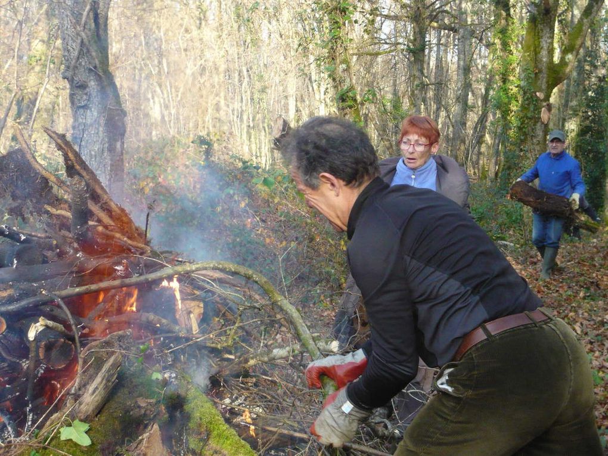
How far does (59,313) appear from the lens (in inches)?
131

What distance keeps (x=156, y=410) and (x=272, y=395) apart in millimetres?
790

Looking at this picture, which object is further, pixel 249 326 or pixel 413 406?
pixel 249 326

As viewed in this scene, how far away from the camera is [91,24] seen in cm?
661

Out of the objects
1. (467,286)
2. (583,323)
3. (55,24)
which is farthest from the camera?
(55,24)

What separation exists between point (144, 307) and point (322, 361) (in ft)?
6.74

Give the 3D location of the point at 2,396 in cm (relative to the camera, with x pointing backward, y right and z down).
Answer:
(-290, -187, 104)

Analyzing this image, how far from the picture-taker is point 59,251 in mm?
4172

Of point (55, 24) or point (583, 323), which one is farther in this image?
point (55, 24)

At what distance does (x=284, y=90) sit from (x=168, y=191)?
8.22m

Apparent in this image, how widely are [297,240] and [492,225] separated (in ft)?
22.3

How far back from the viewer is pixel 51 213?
4.42m

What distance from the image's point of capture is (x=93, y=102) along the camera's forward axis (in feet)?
21.9

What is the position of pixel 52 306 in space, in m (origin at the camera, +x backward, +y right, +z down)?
(-3.32, -1.79, 0.56)

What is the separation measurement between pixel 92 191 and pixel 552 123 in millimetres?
14409

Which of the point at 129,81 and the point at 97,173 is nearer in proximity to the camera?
the point at 97,173

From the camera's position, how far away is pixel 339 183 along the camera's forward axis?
72.1 inches

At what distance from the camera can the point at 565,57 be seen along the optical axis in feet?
31.6

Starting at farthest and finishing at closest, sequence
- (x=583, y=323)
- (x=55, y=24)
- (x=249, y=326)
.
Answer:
(x=55, y=24)
(x=583, y=323)
(x=249, y=326)

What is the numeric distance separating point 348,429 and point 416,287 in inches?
28.8

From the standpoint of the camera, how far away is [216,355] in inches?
140

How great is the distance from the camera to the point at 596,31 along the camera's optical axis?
17.2 meters

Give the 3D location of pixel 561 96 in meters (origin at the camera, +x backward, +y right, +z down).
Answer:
(-15.75, 8.68, -4.44)
